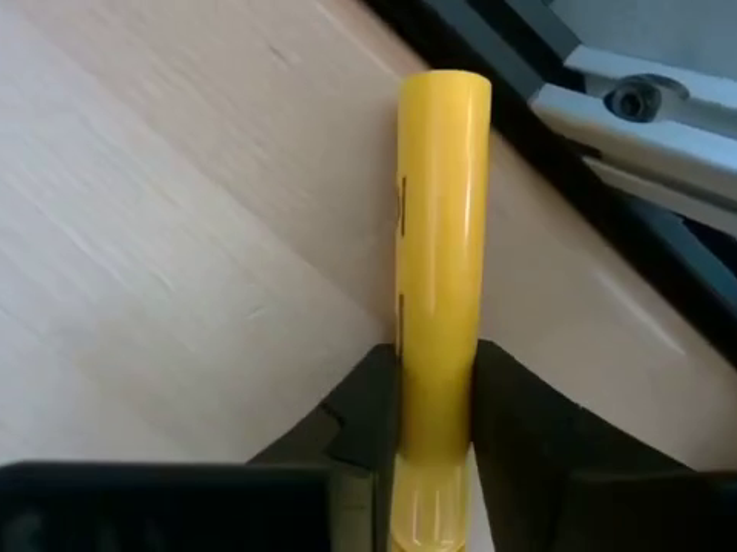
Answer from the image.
The black frame rail near (674,230) farther than the yellow marker near (442,230) by? Use a full sentence.
=> The front-to-back separation from the yellow marker near (442,230) back to the black frame rail near (674,230) is 32mm.
Find the distance between the spot at (376,318) and the camera. Use a full sentence.
=> As far as I can tell, the spot at (376,318) is 118mm from the camera.
depth from camera for the spot at (350,293)
Use a full sentence.
=> The picture puts the spot at (350,293) at a depth of 117mm.
Estimate how far from the lens the spot at (195,330) is. Use a full sentence.
=> Along the camera's viewing axis, the spot at (195,330) is 113mm out.
What depth does the camera see the spot at (693,359) at? Use a full sentence.
=> From the viewpoint of this photo, the spot at (693,359) is 130mm away.
If I'm looking through this camera, how far away is the spot at (85,29)? Use a full sentence.
=> The distance between the lens and the spot at (85,29) is 108mm.
How far back from the lens is the spot at (52,296)? Use a full sentence.
=> The distance from the camera to the spot at (52,296) is 110mm.
What depth does the camera see the spot at (79,215) at? Use a full sentence.
=> In camera coordinates, the spot at (79,215) has a depth of 110mm.
